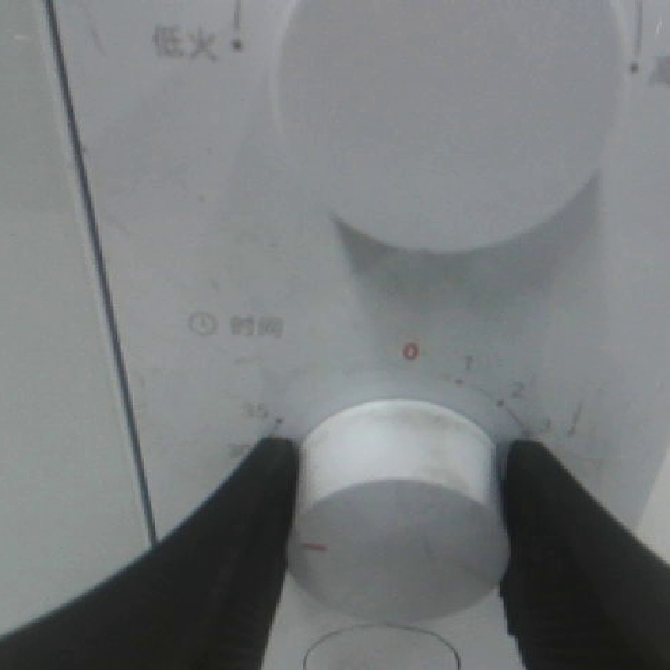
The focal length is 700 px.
### Vertically, in the tool's frame, how far is it from the tool tip's line to the larger power knob?
Up by 0.065 m.

### Measure the sideways offset of the larger power knob from the jaws.
Right by 0.004 m.

### Depth reading at the larger power knob?
0.073 m.

